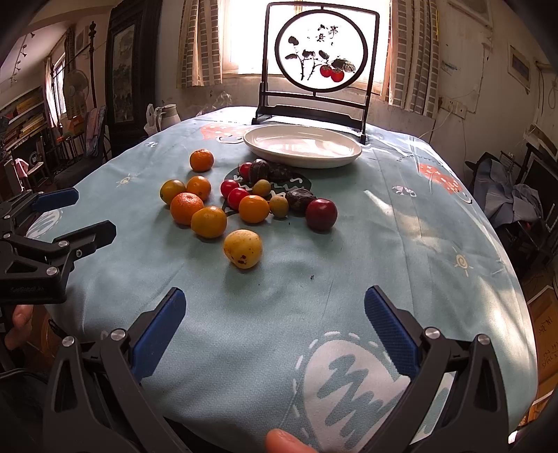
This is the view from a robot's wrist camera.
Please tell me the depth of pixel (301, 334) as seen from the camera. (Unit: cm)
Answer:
Close to 15.6 centimetres.
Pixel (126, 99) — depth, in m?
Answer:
I'd estimate 1.174 metres.
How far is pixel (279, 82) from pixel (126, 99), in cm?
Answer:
I get 123.5 centimetres.
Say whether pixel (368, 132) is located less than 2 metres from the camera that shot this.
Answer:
Yep.
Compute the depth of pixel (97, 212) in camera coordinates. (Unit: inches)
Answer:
Estimated at 10.5 inches.
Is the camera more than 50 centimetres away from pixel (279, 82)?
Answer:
Yep.
